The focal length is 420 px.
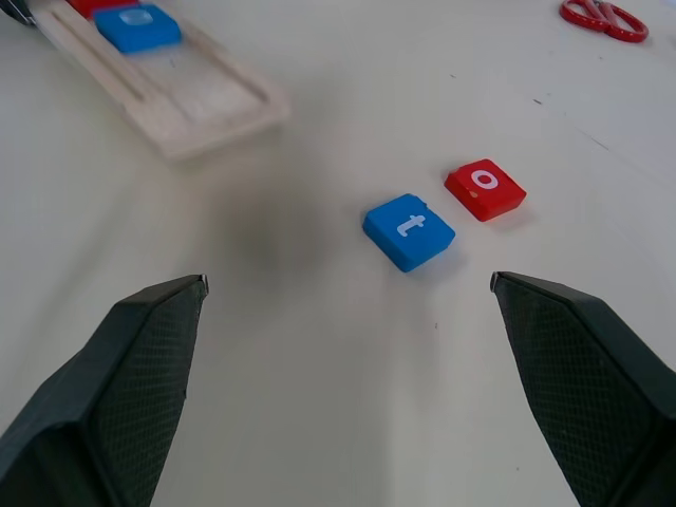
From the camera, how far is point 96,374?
0.060 metres

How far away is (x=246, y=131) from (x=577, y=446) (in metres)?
0.184

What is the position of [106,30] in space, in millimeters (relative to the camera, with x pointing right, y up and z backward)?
(-117, 116, -215)

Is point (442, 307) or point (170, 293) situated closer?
point (170, 293)

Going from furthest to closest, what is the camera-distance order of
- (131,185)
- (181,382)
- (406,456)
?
(131,185) → (406,456) → (181,382)

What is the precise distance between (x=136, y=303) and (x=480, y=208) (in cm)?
16.8

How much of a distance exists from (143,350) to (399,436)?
0.098 metres

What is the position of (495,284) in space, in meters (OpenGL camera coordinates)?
(0.042, -0.008, -0.106)

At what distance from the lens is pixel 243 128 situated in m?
0.203

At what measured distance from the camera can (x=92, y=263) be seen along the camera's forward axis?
15.7cm

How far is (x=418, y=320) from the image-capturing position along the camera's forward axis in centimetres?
16.6

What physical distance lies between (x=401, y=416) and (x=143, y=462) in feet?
0.308

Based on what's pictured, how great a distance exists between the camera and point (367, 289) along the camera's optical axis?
6.77 inches

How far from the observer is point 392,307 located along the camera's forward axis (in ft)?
0.552

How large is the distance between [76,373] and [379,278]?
0.426 feet

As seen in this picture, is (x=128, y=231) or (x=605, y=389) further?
(x=128, y=231)

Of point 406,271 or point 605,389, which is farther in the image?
point 406,271

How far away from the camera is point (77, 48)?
0.692ft

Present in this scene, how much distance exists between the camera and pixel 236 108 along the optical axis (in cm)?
21.0

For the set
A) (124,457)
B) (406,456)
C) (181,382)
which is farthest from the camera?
(406,456)

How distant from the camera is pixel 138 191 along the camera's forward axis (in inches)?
7.11

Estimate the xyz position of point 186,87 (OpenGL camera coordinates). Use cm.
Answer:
(-7.4, 8.4, -21.2)

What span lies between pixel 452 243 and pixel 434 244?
0.022 metres
